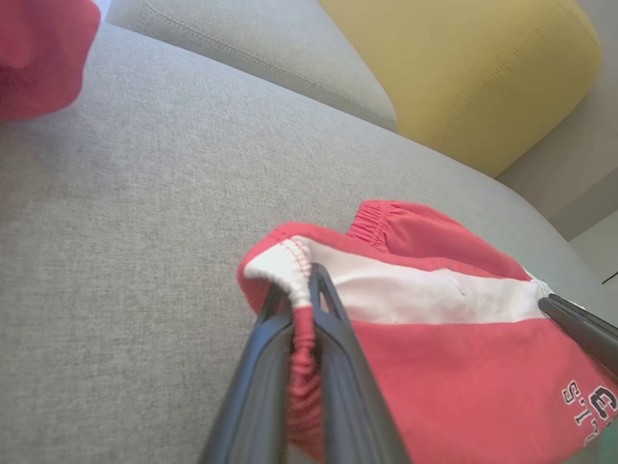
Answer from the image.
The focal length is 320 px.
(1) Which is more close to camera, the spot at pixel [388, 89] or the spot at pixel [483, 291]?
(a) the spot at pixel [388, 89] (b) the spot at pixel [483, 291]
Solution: (b)
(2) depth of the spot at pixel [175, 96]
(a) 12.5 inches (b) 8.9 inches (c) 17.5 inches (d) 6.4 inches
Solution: (b)
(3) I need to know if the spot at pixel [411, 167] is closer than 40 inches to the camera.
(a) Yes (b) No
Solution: (a)
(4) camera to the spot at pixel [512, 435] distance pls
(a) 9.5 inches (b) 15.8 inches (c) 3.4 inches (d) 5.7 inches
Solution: (d)
